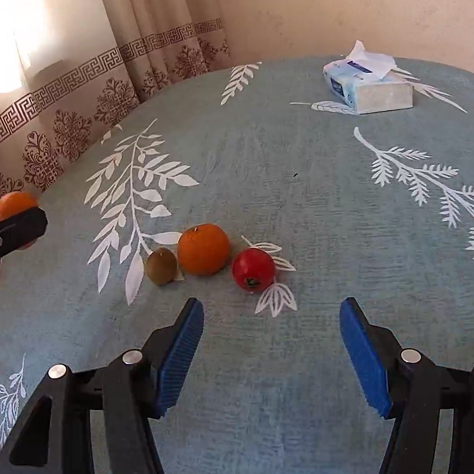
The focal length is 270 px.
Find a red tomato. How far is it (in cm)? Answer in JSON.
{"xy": [253, 267], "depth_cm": 17.4}
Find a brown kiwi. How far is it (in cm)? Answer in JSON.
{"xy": [162, 265], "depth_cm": 19.5}
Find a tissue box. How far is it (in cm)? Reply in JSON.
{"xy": [369, 94], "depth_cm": 30.4}
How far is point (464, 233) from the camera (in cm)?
17.7
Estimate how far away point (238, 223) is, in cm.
23.4
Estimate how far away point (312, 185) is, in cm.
24.7
